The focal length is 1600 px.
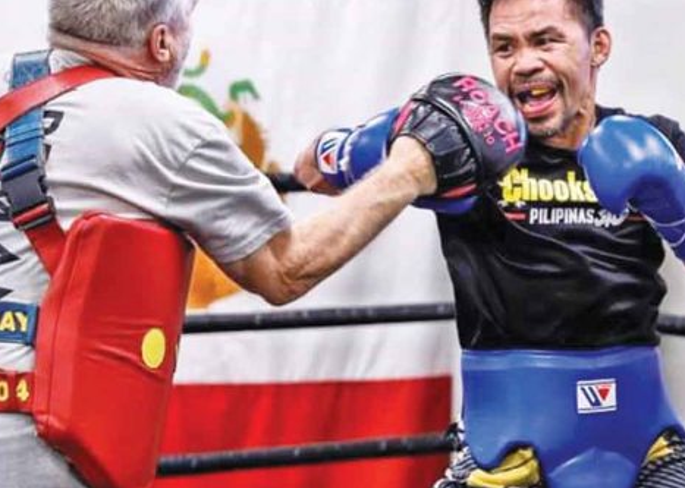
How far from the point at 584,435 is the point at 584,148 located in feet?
1.44

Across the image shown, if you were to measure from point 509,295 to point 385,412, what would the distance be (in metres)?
1.29

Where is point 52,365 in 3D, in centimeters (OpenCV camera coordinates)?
(-31, 13, 172)

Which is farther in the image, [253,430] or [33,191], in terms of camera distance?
[253,430]

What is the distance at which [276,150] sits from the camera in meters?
3.58

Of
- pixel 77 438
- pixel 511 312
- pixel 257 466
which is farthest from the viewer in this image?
pixel 257 466

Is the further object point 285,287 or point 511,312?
point 511,312

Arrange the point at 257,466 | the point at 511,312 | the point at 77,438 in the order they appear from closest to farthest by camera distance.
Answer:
1. the point at 77,438
2. the point at 511,312
3. the point at 257,466

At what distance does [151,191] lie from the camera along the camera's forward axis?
70.5 inches

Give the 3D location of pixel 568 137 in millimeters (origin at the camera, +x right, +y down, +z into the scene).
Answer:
(370, -175, 2628)

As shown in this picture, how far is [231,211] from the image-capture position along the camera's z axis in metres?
1.84

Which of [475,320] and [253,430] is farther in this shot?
[253,430]

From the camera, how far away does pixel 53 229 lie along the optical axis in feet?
5.75

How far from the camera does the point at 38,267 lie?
5.76 ft

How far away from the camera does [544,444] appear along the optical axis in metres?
2.46

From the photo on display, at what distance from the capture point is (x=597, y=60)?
2.69m

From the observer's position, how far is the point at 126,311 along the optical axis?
1.76 meters

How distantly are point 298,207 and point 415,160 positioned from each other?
155 centimetres

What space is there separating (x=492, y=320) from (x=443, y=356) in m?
1.31

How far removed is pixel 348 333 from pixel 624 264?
48.4 inches

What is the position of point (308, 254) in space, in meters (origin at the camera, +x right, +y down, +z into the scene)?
(-0.04, 0.01, 1.91)

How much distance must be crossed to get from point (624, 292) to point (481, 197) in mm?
268

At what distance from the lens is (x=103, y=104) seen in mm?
1788
